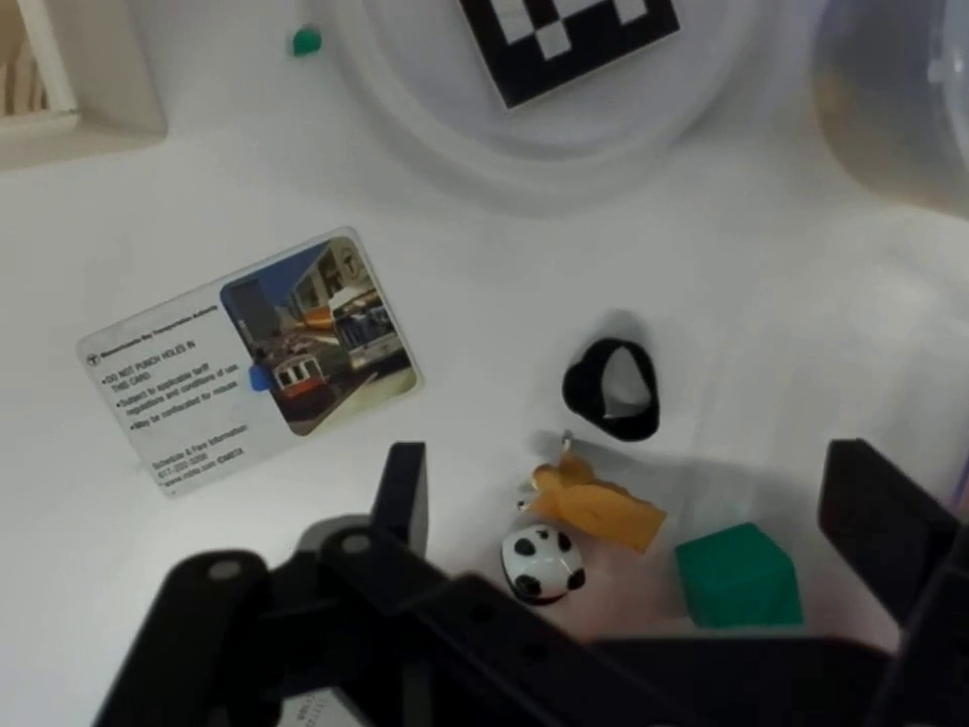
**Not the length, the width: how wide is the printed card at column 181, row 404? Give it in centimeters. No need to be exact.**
Approx. 5 cm.

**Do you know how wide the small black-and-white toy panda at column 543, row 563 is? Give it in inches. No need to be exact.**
Approx. 1 in.

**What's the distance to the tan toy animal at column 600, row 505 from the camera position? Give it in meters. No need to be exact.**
Approx. 0.23 m.

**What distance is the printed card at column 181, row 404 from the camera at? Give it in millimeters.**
Approx. 217 mm.

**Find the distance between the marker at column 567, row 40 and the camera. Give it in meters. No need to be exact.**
Approx. 0.20 m.

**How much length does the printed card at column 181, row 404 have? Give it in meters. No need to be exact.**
Approx. 0.09 m.

